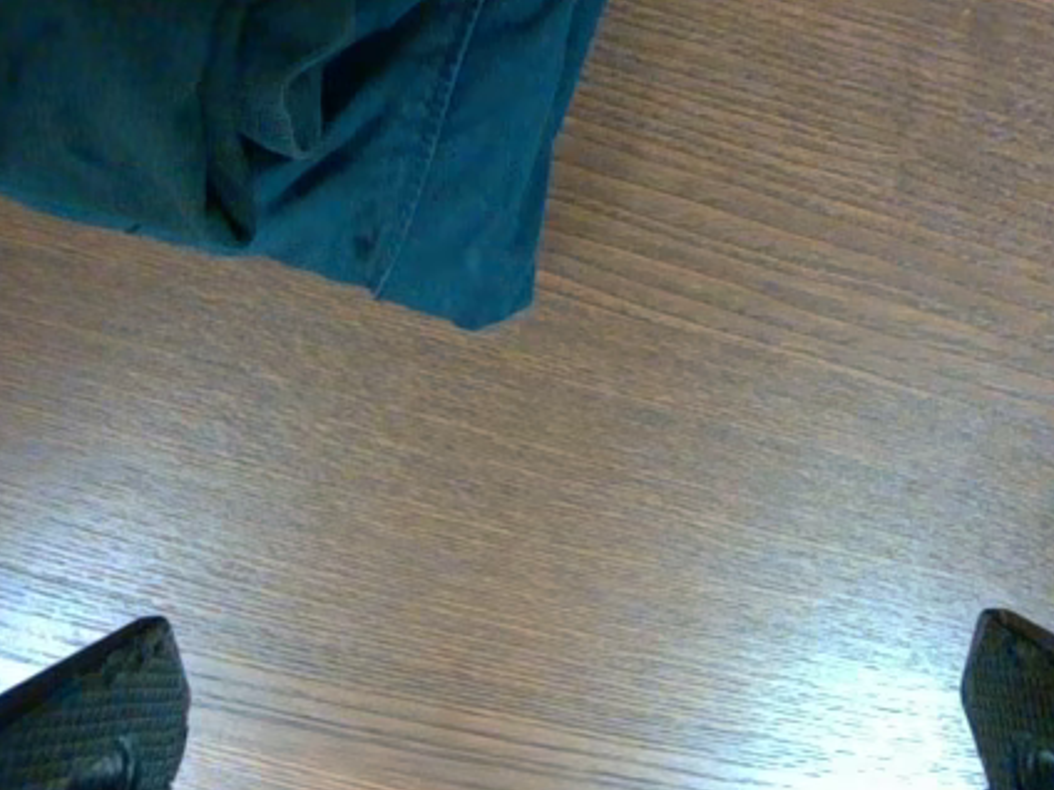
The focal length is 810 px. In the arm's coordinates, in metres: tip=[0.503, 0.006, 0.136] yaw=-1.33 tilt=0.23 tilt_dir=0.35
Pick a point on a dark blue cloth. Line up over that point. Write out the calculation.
Dark blue cloth: at (249, 88)
Spot straight below the gripper: (592, 378)
Gap right in the picture: about -0.065 m
Gap up in the picture: about 0.072 m
Picture right, in the arm's axes = (cos(yaw), sin(yaw)) = (cos(-1.33), sin(-1.33)) = (0.238, -0.971)
Picture up, in the arm's axes = (-sin(yaw), cos(yaw)) = (0.971, 0.238)
Move = gap right * picture right + gap up * picture up = -0.065 * (0.238, -0.971) + 0.072 * (0.971, 0.238) = (0.054, 0.080) m
New position = tip + move = (0.503, 0.006) + (0.054, 0.080) = (0.557, 0.086) m
Length of the move = sqrt(0.054^2 + 0.080^2) = 0.097 m
Lined up before the move (within 0.02 m)? 0.097 >= 0.02, so no
